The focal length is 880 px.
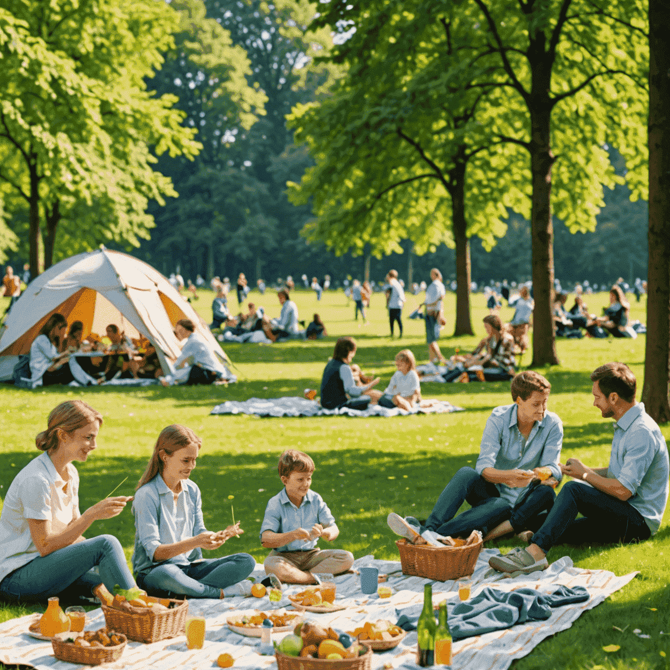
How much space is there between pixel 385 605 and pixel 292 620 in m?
0.75

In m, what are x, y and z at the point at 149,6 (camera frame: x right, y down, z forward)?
(-6.14, -10.88, 29.35)

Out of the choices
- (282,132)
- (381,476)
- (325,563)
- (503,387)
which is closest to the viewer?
(325,563)

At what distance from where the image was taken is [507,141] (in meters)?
22.2

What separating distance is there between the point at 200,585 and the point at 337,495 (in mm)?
3087

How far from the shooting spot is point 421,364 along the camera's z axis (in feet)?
64.8

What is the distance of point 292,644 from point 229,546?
3.04m

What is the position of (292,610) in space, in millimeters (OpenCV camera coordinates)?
(-272, 1777, 5665)

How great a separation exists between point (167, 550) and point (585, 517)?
10.8 feet

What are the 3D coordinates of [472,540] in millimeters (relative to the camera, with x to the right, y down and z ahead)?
(995, 1481, 6348)

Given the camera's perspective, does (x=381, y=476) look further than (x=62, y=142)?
No

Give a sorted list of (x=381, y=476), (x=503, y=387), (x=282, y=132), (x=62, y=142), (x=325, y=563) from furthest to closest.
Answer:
1. (x=282, y=132)
2. (x=62, y=142)
3. (x=503, y=387)
4. (x=381, y=476)
5. (x=325, y=563)

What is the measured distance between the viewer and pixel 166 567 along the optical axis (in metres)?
5.76

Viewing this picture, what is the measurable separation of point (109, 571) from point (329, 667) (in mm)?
1825

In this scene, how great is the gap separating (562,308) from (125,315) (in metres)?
16.0

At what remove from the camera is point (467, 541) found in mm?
6390

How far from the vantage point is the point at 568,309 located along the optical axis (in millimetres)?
32109

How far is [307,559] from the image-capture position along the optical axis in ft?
21.4

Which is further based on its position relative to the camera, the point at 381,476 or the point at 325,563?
the point at 381,476

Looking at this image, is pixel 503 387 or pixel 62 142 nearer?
pixel 503 387

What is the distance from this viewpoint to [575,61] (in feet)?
62.7

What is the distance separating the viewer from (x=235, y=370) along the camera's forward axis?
18.6 m

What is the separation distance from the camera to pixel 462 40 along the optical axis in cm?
2312
